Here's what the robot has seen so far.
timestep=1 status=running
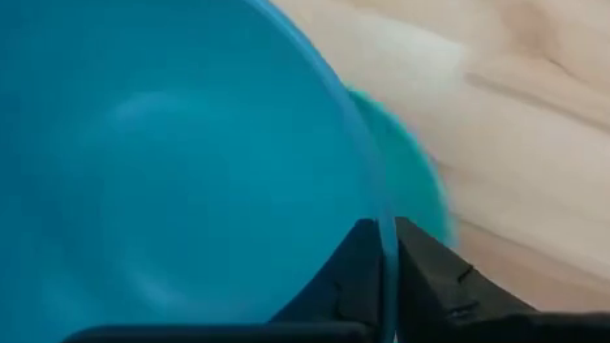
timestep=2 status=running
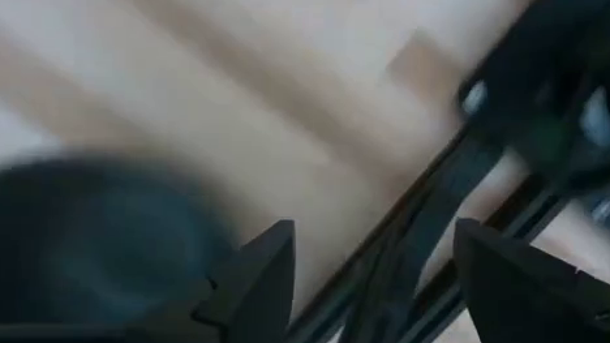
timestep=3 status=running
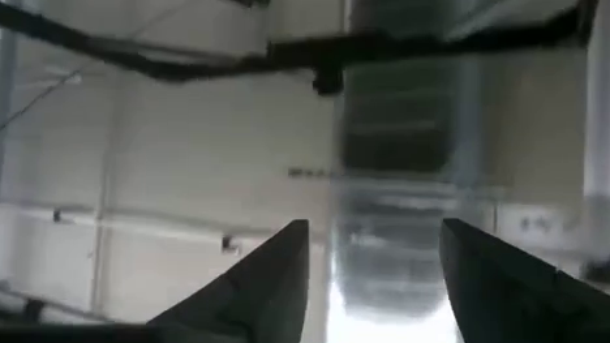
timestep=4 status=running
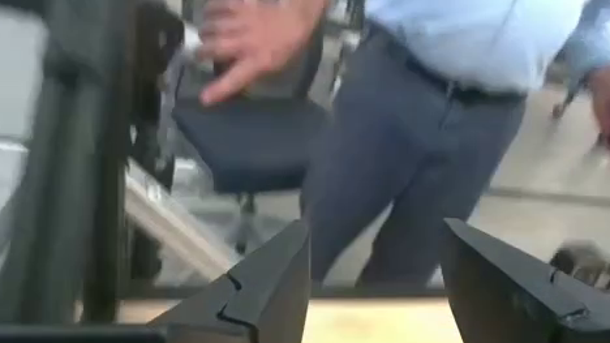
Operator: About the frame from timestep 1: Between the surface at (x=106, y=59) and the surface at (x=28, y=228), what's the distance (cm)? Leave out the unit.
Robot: 6.6
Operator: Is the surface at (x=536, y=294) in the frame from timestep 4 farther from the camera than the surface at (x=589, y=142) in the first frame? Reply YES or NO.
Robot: NO.
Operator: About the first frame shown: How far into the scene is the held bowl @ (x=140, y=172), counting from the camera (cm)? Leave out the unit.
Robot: 15.7
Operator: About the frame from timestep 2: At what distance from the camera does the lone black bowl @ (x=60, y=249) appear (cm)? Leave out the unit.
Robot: 25.4
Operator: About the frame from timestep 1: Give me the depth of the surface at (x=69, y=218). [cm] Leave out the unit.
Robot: 15.8
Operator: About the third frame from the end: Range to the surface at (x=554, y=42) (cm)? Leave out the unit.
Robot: 20.3
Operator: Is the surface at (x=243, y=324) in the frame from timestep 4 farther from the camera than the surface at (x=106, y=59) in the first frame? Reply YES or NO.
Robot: NO.
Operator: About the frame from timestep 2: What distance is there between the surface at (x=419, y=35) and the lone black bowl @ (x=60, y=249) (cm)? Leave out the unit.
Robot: 23.7
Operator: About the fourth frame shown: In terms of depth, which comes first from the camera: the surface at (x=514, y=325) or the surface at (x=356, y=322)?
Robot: surface at (x=514, y=325)
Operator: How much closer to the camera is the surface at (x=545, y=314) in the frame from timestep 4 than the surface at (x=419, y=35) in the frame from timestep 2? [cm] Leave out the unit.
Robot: 16.9
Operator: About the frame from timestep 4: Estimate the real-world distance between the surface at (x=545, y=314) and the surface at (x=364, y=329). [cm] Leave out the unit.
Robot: 31.2
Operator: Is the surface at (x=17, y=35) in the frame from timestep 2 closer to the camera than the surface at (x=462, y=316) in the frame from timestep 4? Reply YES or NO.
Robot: NO.
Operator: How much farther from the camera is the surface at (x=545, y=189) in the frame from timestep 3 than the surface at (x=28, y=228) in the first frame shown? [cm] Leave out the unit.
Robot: 39.7
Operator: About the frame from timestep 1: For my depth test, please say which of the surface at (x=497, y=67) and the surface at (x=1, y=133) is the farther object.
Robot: surface at (x=497, y=67)
